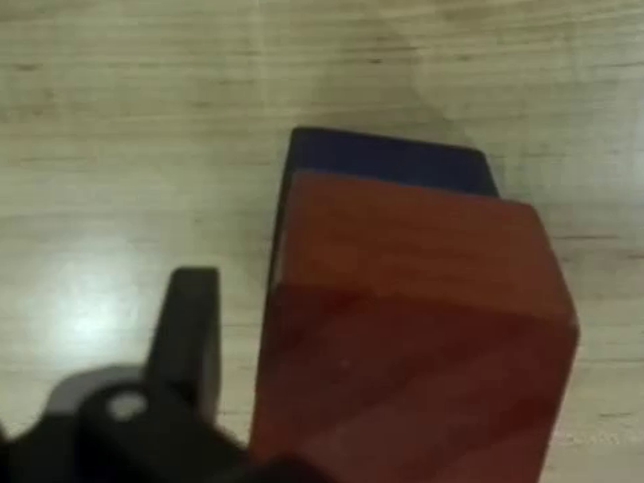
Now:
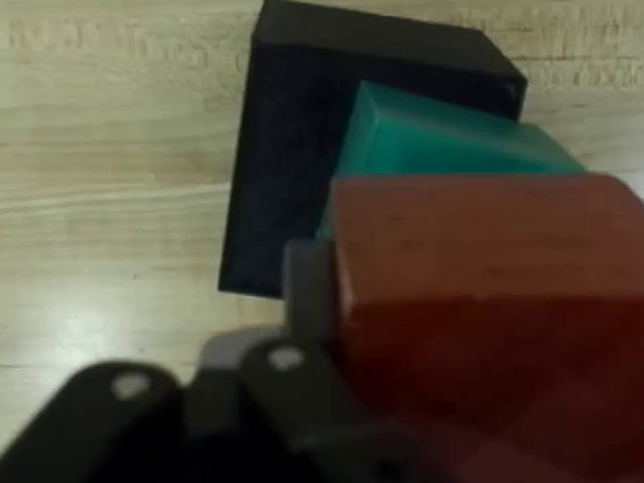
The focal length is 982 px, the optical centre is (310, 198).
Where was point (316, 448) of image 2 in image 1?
on the gripper
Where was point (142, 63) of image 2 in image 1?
out of view
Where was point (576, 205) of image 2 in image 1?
moved
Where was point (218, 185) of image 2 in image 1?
out of view
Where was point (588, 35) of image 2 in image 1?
out of view
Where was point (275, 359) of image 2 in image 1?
on the gripper
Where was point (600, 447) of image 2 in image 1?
moved
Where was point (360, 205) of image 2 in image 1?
moved
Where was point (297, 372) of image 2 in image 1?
on the gripper
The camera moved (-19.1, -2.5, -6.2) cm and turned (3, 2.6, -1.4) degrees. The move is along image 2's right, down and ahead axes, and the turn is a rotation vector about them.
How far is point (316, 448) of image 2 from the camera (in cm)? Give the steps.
In image 1: it moves with the camera, so can't triangulate
Depth: about 9.8 cm
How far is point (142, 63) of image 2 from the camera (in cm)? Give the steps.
In image 1: out of view, so can't triangulate
Depth: about 30.1 cm
